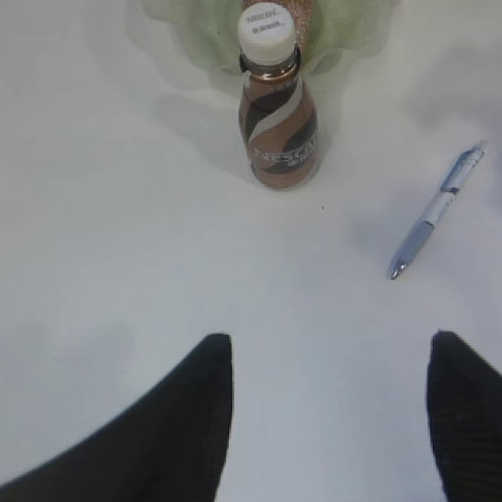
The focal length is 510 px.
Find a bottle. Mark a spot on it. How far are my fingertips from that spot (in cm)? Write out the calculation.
Where the fingertips would meet: at (331, 369), depth ≈ 12.0 cm
Bottle: at (276, 112), depth ≈ 33.2 cm
Forward = object depth − fingertip depth = 33.2 − 12.0 = 21.2 cm
Right of the fingertips ≈ -3.1 cm
Down from the fingertips ≈ -11.0 cm
Total distance = √(forward² + right² + down²) = √(21.2² + (-3.1)² + (-11.0)²) = 24.1 cm
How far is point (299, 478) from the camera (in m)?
0.35
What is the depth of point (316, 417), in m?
0.37
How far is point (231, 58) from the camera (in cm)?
46.7
